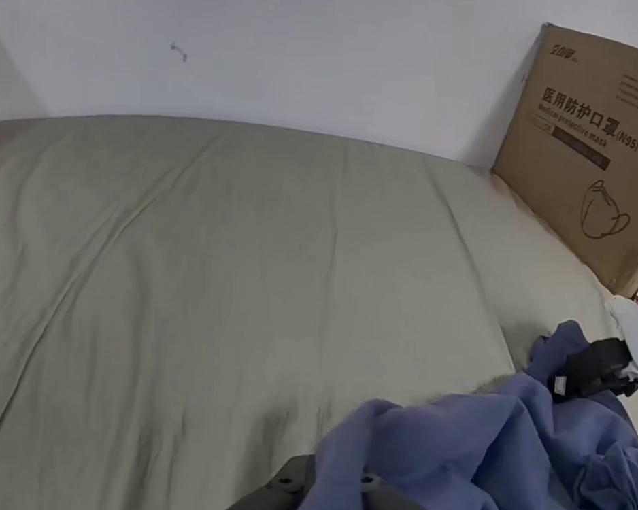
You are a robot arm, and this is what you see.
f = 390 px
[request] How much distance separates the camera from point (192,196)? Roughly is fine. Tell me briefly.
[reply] Looks like 55cm.
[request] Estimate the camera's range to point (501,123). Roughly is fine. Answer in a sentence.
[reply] I'd estimate 104cm.
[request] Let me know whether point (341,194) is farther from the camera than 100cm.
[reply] no
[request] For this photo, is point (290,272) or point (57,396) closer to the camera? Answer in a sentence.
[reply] Point (57,396) is closer to the camera.
